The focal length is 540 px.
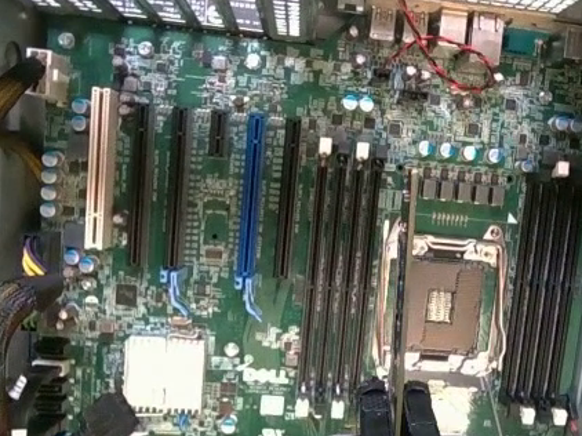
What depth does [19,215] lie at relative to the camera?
30.7 cm

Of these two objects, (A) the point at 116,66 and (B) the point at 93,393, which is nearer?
(A) the point at 116,66

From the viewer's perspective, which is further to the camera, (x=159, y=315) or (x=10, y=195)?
(x=159, y=315)

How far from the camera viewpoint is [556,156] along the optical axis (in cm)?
30.9

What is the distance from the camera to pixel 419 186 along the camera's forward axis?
31.2 centimetres

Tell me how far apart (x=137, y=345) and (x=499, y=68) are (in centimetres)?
26.3

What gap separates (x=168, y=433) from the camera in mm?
326

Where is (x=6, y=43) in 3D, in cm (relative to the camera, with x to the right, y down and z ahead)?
(-14.1, -8.6, 29.0)

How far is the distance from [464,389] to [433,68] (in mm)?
193

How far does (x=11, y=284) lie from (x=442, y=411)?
0.243 meters

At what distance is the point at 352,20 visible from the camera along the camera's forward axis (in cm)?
30.8

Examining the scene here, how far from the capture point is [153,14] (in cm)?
29.8

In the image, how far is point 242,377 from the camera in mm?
324

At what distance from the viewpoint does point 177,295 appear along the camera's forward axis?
0.313 metres

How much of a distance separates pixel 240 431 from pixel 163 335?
0.074 meters

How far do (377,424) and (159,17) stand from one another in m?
0.249

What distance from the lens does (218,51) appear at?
0.313 m

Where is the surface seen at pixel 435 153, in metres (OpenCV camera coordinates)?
(0.084, -0.037, 0.313)

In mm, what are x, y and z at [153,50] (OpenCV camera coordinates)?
(-74, -91, 312)

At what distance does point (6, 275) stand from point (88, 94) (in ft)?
0.349

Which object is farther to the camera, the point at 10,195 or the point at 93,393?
the point at 93,393
